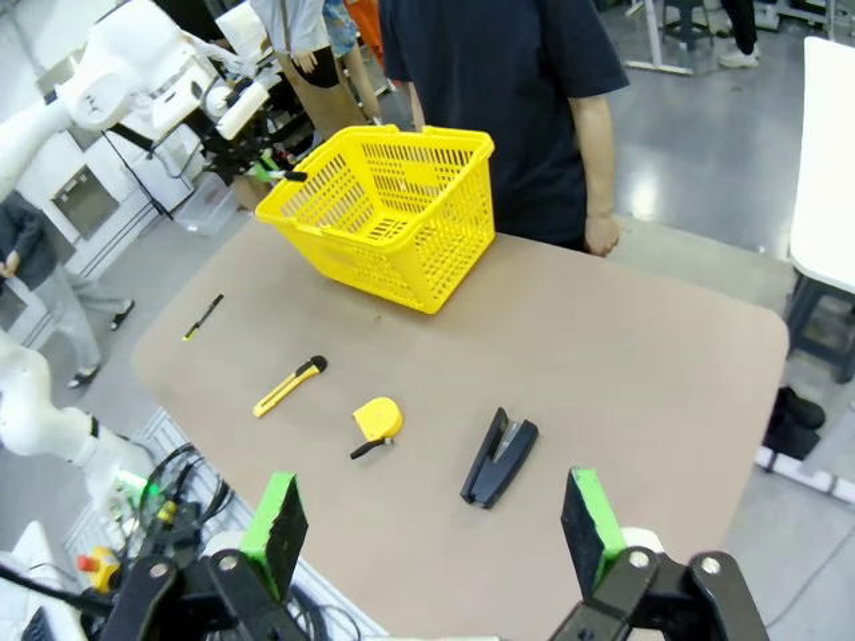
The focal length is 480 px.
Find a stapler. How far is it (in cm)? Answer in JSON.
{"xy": [509, 440], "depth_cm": 56.9}
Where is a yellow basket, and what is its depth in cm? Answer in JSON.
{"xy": [390, 217], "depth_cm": 94.2}
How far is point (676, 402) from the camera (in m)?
0.529
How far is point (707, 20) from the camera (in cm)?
283.5
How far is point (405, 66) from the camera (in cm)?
87.0
